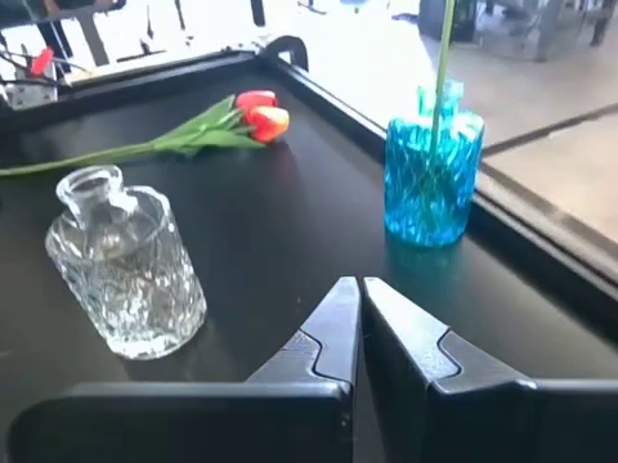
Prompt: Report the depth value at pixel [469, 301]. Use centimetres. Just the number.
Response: 26.4

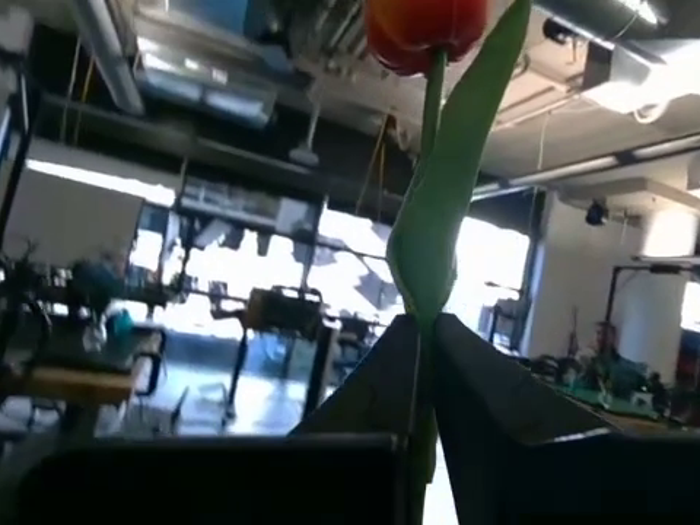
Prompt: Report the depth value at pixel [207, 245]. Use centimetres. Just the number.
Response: 441.3

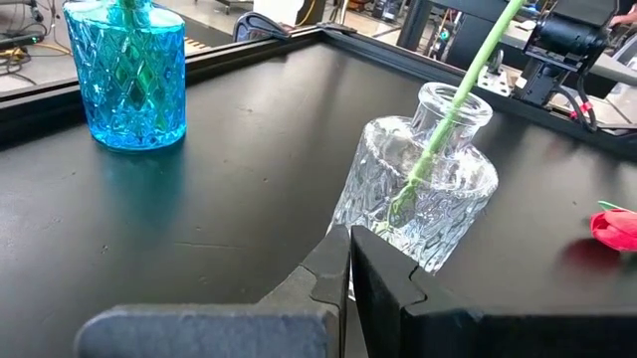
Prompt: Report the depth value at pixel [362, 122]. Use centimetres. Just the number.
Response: 34.0

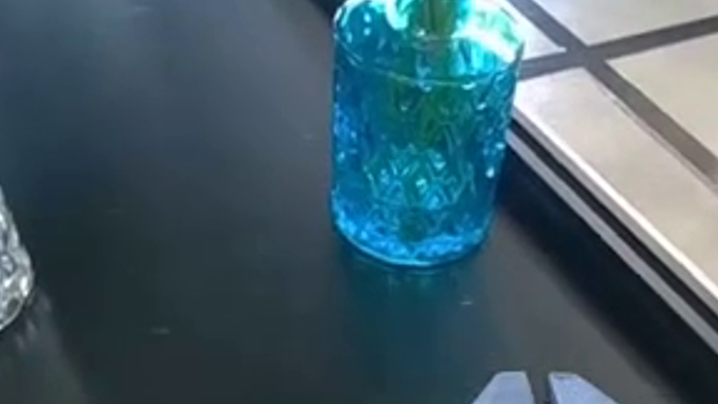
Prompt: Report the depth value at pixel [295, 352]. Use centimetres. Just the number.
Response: 27.5

